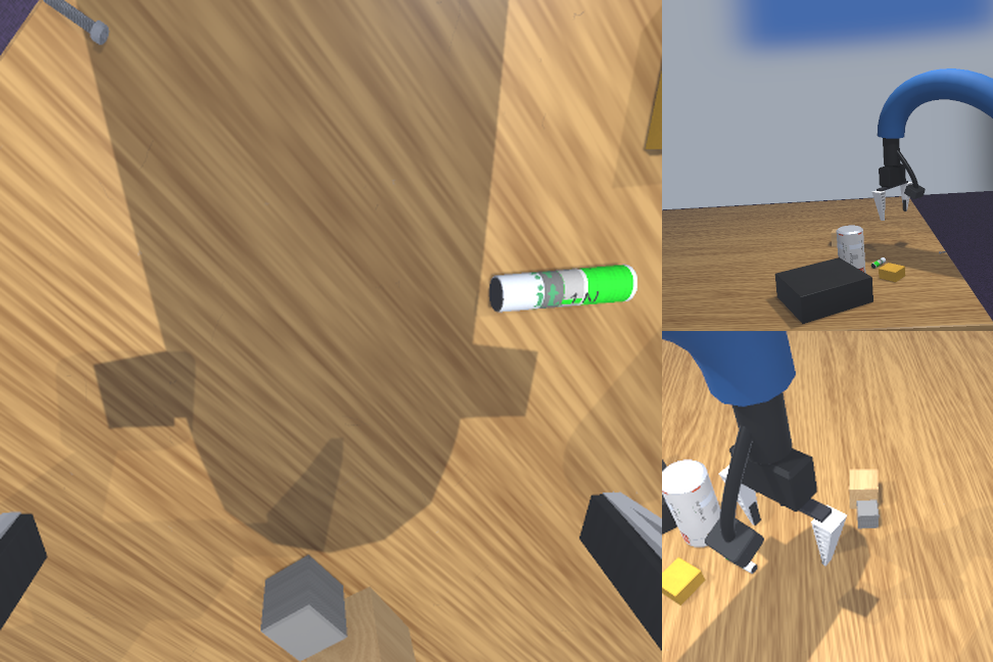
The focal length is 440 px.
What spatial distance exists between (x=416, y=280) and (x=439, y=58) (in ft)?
0.25

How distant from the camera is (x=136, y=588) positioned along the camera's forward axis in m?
0.24

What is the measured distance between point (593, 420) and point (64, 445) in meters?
0.25

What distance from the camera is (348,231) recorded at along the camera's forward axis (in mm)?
171

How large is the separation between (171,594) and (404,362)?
0.19 metres

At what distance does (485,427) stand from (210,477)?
13.4cm

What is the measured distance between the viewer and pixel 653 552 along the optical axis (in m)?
0.07

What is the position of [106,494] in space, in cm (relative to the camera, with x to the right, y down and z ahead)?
(-11.3, 8.2, 21.3)

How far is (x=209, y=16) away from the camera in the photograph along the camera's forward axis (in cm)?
14.3

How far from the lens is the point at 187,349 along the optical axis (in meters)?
0.19

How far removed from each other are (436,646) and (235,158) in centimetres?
29.6

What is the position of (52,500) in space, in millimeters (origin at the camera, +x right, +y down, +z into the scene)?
(-141, 86, 213)

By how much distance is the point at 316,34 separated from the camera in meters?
0.15

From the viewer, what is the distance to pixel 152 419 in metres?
0.20

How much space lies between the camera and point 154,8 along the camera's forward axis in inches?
5.57

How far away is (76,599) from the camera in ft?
0.79

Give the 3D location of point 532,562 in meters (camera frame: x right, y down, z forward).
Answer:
(0.110, 0.128, 0.244)
